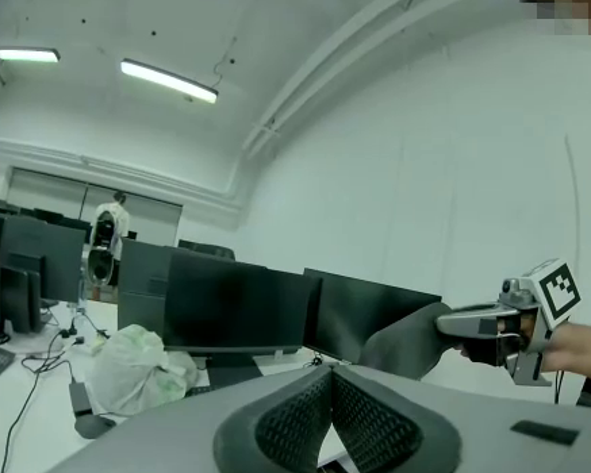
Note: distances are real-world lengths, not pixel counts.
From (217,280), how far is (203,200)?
3.121 m

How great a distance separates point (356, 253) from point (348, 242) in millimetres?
110

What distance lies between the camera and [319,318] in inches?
34.42

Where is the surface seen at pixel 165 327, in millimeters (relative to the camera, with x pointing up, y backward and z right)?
(-281, -584, -434)

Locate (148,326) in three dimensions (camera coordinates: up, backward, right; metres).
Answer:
(-0.315, -0.657, -0.568)

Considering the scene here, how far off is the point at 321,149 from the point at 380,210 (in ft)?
3.618

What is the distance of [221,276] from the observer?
693 mm

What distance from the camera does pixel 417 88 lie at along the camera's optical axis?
1031 millimetres

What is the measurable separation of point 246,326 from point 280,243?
4.622 ft

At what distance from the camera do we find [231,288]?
2.311 ft

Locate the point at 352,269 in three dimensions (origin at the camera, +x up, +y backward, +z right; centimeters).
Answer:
(-18.8, -112.6, 32.5)

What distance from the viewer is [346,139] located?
1.549 metres

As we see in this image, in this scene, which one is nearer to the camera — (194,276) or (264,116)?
(194,276)

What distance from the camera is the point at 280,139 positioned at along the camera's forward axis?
3.141 metres

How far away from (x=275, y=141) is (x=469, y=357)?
3513 millimetres

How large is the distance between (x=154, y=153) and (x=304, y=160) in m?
2.402

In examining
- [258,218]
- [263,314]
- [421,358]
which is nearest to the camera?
[421,358]

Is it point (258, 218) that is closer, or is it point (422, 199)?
point (422, 199)

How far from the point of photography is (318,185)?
1740 mm

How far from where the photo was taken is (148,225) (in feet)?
10.370

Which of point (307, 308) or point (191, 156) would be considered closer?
point (307, 308)

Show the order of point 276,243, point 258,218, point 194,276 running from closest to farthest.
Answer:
point 194,276, point 276,243, point 258,218

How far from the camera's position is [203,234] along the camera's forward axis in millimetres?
3516
